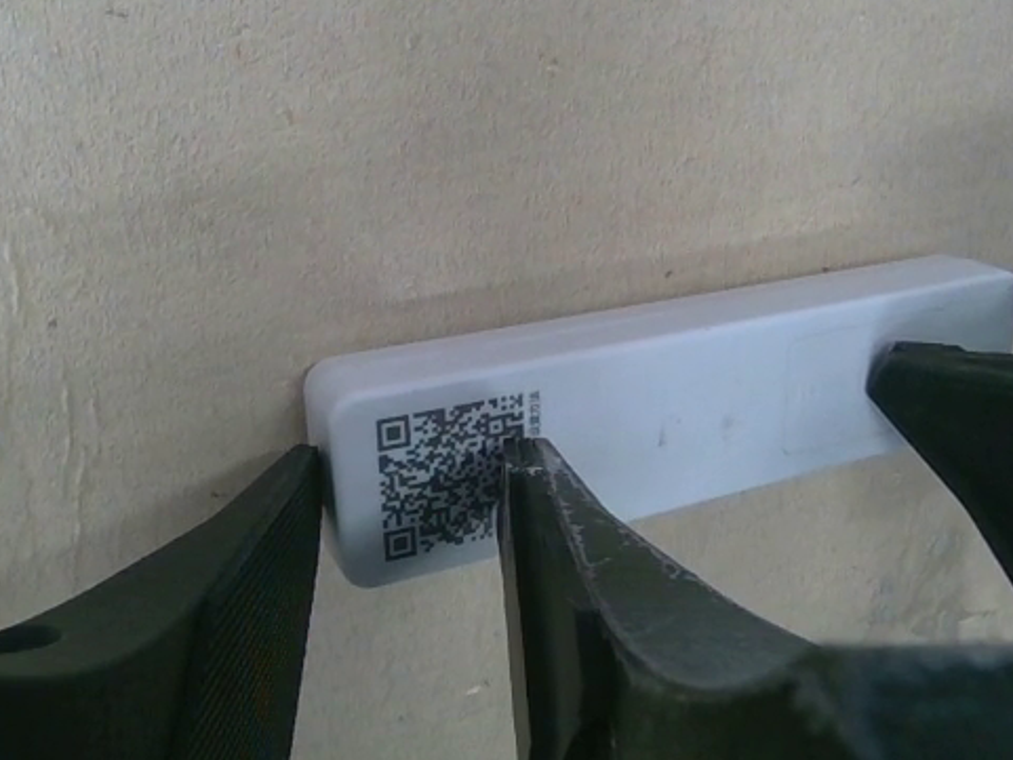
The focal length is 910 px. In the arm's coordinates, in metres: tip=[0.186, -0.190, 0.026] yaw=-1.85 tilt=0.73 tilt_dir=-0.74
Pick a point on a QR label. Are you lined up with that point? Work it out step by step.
QR label: at (437, 443)
Spot straight below the gripper: (424, 453)
Offset right in the image ≈ 0.000 m
Offset up in the image ≈ 0.002 m
Image right, in the arm's axes = (cos(yaw), sin(yaw)) = (cos(-1.85), sin(-1.85)) = (-0.276, -0.961)
Image up, in the arm's axes = (-sin(yaw), cos(yaw)) = (0.961, -0.276)
Move = offset right × image right + offset up × image up = 0.000 × (-0.276, -0.961) + 0.002 × (0.961, -0.276) = (0.002, -0.001) m
New position = tip + move = (0.186, -0.190) + (0.002, -0.001) = (0.188, -0.191) m
Length of the move = √(0.002² + (-0.001)²) = 0.002 m
Lined up (within 0.02 m)? 0.002 < 0.02, so yes
